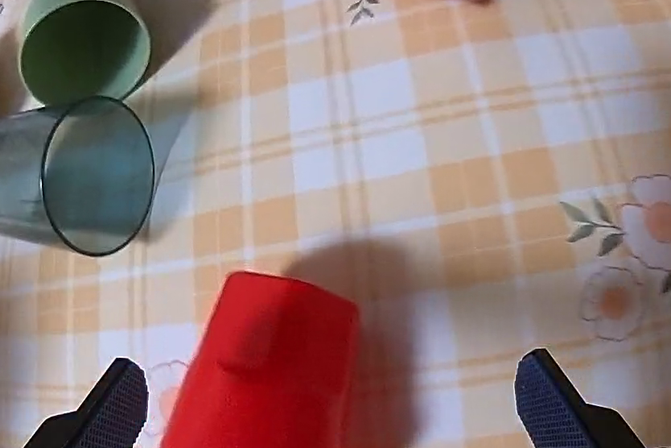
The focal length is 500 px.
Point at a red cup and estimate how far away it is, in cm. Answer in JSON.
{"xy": [263, 396], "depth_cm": 13.4}
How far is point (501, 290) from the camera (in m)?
0.173
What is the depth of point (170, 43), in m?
0.260
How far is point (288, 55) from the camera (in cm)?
23.1
